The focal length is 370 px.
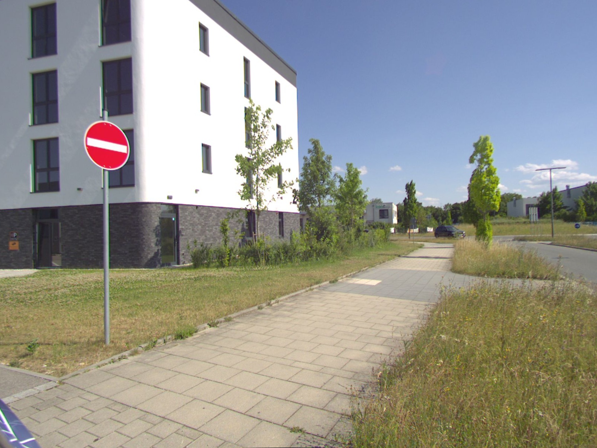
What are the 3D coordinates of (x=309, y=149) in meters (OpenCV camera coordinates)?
(0.62, -4.25, 21.93)

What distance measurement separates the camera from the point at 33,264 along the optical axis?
17.8 meters

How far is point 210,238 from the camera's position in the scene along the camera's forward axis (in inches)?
792

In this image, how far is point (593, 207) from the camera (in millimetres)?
73604

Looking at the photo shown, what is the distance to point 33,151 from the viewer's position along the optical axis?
707 inches

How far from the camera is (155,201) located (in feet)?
54.3

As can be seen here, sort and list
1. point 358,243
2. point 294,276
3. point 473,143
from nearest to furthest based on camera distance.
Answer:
point 294,276, point 473,143, point 358,243

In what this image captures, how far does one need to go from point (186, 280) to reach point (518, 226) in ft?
174

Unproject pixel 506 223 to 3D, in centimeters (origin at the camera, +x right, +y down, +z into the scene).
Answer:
(2996, -4, 5423)

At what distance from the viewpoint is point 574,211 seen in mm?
76933

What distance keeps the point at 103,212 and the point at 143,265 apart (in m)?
3.12

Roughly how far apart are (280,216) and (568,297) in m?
22.8

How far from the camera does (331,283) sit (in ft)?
32.2

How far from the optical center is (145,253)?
1627cm

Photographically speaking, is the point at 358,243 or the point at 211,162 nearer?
the point at 211,162

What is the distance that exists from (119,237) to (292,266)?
27.2 feet

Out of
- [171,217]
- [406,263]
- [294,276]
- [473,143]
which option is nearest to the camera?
[294,276]

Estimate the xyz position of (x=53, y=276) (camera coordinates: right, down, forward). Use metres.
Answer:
(-9.28, 1.94, 13.96)

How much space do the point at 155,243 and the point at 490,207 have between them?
52.8 ft

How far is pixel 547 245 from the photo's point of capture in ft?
106

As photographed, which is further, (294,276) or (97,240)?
(97,240)

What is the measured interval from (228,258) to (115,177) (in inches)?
286

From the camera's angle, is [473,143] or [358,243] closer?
[473,143]
